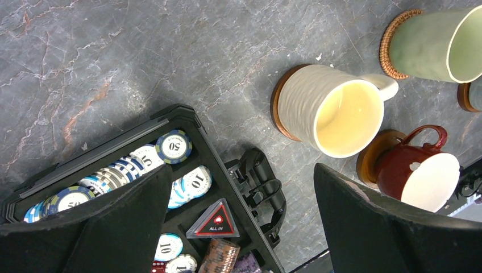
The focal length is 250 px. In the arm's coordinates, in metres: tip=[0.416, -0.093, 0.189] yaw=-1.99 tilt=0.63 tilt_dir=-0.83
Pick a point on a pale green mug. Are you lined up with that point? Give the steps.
Pale green mug: at (436, 45)
Spot straight below the gripper: (203, 110)
Error right in the image ≈ 0.268 m
Error up in the image ≈ 0.077 m
Image right, in the arm's axes = (cos(yaw), sin(yaw)) = (cos(-1.99), sin(-1.99)) = (-0.407, -0.913)
Image up, in the arm's axes = (-sin(yaw), cos(yaw)) = (0.913, -0.407)
Move = error right * image right + error up * image up = 0.268 * (-0.407, -0.913) + 0.077 * (0.913, -0.407) = (-0.039, -0.276) m
Target = tip + move = (0.416, -0.093) + (-0.039, -0.276) = (0.377, -0.369) m
Distance to move = sqrt((-0.039)^2 + (-0.276)^2) = 0.279 m
Lined up (within 0.02 m)? 0.279 >= 0.02, so no
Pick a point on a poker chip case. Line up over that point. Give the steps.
Poker chip case: at (174, 118)
Spot straight below the gripper: (203, 110)
Error right in the image ≈ -0.036 m
Error up in the image ≈ 0.006 m (measured in the arm's xy plane; from this camera angle, the point appears below the landing spot)
Image right, in the arm's axes = (cos(yaw), sin(yaw)) = (cos(-1.99), sin(-1.99)) = (-0.407, -0.913)
Image up, in the arm's axes = (-sin(yaw), cos(yaw)) = (0.913, -0.407)
Move = error right * image right + error up * image up = -0.036 * (-0.407, -0.913) + 0.006 * (0.913, -0.407) = (0.020, 0.030) m
Target = tip + move = (0.416, -0.093) + (0.020, 0.030) = (0.436, -0.063) m
Distance to move = sqrt(0.020^2 + 0.030^2) = 0.036 m
Already lined up (within 0.02 m)? 0.036 >= 0.02, so no
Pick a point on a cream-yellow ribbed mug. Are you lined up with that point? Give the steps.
Cream-yellow ribbed mug: at (328, 111)
Spot straight below the gripper: (203, 110)
Error right in the image ≈ 0.171 m
Error up in the image ≈ -0.008 m
Image right, in the arm's axes = (cos(yaw), sin(yaw)) = (cos(-1.99), sin(-1.99)) = (-0.407, -0.913)
Image up, in the arm's axes = (-sin(yaw), cos(yaw)) = (0.913, -0.407)
Move = error right * image right + error up * image up = 0.171 * (-0.407, -0.913) + (-0.008) * (0.913, -0.407) = (-0.077, -0.153) m
Target = tip + move = (0.416, -0.093) + (-0.077, -0.153) = (0.339, -0.246) m
Distance to move = sqrt((-0.077)^2 + (-0.153)^2) = 0.171 m
Lined up (within 0.02 m)? 0.171 >= 0.02, so no
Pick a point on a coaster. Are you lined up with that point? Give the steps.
Coaster: at (385, 55)
Spot straight below the gripper: (203, 110)
Error right in the image ≈ 0.271 m
Error up in the image ≈ 0.066 m
Image right, in the arm's axes = (cos(yaw), sin(yaw)) = (cos(-1.99), sin(-1.99)) = (-0.407, -0.913)
Image up, in the arm's axes = (-sin(yaw), cos(yaw)) = (0.913, -0.407)
Move = error right * image right + error up * image up = 0.271 * (-0.407, -0.913) + 0.066 * (0.913, -0.407) = (-0.050, -0.274) m
Target = tip + move = (0.416, -0.093) + (-0.050, -0.274) = (0.366, -0.367) m
Distance to move = sqrt((-0.050)^2 + (-0.274)^2) = 0.279 m
Lined up (within 0.02 m)? 0.279 >= 0.02, so no
